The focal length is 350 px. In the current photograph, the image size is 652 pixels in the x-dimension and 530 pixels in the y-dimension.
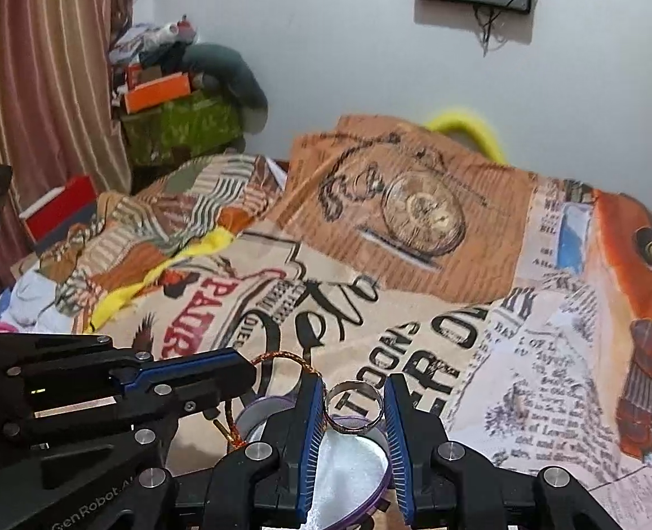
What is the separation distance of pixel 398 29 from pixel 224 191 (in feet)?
2.831

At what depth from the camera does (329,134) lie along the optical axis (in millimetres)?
539

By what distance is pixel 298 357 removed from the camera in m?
0.252

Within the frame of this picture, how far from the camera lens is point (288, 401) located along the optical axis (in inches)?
8.28

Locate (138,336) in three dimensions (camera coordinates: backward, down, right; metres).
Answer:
(-0.289, 0.063, -0.178)

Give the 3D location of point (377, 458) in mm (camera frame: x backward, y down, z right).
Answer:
(-178, 112, 29)

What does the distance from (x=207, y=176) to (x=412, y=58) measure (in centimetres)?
83.7

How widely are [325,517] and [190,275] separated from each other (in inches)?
10.18

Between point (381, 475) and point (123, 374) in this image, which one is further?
point (381, 475)

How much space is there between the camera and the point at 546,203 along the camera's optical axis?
544mm

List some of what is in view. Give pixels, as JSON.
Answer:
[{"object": "ring", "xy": [354, 406]}]

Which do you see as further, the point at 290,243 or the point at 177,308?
the point at 290,243

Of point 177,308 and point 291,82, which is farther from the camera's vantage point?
point 291,82

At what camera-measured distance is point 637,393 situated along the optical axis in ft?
0.738

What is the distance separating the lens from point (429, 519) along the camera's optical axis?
5.9cm

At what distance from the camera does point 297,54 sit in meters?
1.299

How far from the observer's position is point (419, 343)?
264 mm

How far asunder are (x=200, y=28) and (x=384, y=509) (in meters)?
1.977
